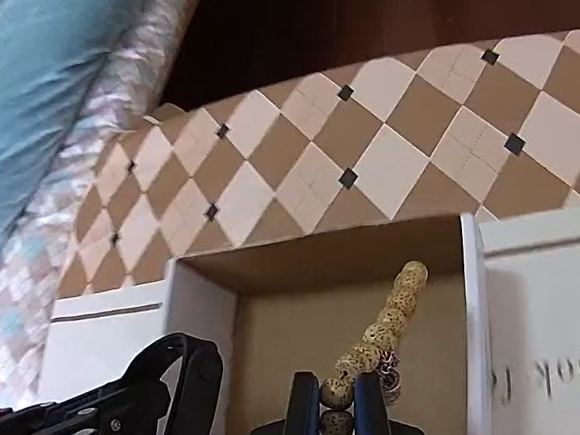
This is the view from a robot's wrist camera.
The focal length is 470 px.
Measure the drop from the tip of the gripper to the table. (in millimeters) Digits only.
145

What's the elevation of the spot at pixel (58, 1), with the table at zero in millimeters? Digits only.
134

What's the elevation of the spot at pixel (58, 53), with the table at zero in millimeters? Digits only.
101

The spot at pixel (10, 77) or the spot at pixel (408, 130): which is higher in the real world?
spot at pixel (10, 77)

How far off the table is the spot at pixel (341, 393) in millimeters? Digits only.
151

